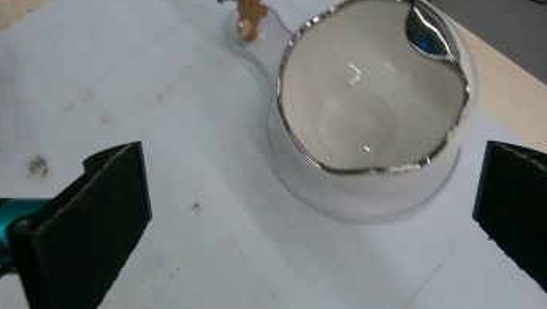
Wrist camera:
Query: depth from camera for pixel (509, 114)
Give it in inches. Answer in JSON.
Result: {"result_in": 12.7}
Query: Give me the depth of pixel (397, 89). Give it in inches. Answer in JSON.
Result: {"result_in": 10.9}
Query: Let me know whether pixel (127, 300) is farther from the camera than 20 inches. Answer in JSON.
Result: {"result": false}
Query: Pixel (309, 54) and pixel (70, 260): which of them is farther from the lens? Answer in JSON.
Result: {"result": "pixel (309, 54)"}
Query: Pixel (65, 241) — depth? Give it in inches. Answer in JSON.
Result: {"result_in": 2.5}
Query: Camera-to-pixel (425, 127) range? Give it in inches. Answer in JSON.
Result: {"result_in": 9.6}
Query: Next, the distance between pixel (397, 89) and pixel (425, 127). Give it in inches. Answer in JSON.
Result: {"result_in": 1.8}
